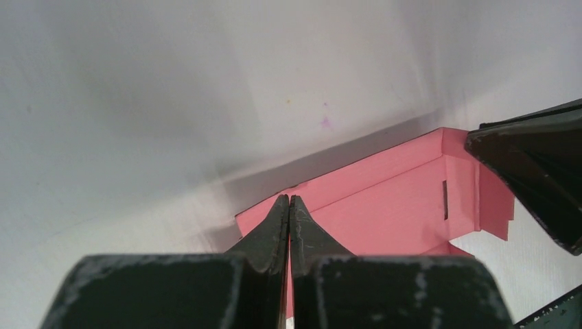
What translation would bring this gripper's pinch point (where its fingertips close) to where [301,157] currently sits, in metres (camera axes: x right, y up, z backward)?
(0.007, 0.023, -0.036)

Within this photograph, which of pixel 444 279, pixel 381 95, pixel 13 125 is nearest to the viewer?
pixel 444 279

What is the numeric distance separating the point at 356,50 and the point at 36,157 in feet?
0.601

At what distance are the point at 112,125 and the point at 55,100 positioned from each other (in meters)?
0.027

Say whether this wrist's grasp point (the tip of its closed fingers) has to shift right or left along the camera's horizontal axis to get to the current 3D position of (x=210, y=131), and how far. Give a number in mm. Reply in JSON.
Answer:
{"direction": "left", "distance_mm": 45}

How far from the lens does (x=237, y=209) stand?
0.181m

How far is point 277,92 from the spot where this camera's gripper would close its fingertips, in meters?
0.065

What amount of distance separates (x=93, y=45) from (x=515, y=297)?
0.389 meters

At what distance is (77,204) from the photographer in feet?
0.510

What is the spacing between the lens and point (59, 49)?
0.454 feet

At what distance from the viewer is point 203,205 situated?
175 mm

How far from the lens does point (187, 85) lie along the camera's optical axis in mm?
158

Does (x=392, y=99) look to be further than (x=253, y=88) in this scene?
Yes

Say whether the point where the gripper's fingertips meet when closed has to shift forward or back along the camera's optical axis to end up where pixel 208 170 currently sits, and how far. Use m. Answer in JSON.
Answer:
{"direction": "forward", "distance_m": 0.022}

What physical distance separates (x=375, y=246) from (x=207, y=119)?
0.146m

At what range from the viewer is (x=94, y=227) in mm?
160

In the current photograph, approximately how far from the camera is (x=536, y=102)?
0.233 m

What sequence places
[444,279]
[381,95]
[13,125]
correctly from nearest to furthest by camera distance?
[444,279], [13,125], [381,95]

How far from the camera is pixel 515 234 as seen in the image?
0.857 feet

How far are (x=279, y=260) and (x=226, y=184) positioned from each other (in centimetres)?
11.0

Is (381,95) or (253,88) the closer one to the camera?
(253,88)

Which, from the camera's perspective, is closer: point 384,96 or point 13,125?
point 13,125

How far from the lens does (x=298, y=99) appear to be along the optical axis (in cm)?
17.7

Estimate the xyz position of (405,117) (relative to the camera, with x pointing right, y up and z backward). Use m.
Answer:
(0.078, 0.033, -0.201)

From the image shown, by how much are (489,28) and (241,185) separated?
201mm

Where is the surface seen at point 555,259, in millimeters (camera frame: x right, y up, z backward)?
(257, -92, -286)

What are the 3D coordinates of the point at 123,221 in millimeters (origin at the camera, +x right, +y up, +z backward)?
(-94, -31, -164)
